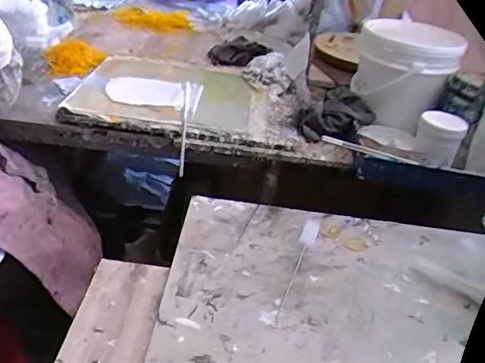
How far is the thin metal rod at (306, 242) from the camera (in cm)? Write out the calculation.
Edges: (316, 220), (274, 324)
Real span: about 13.7 cm
Span in the image = sqrt((316 - 274)^2 + (324 - 220)^2) = 112 px
Focal length: about 510 px
Distance = focal length * real span / span in the image = 510 * 13.7 / 112 = 62.4 cm
